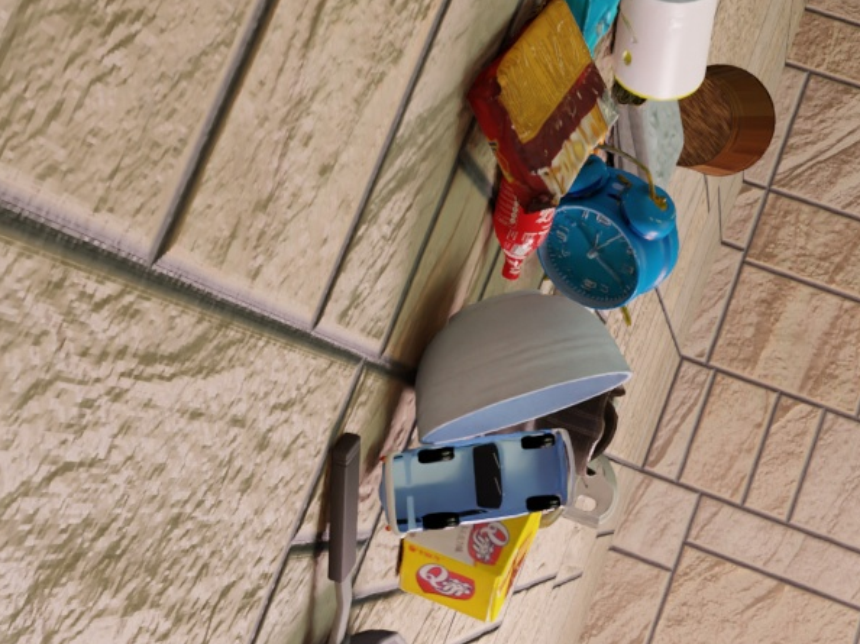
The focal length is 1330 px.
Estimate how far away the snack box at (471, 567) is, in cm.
105.2
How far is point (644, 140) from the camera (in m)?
1.250
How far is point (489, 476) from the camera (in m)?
0.867
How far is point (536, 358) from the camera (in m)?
0.853
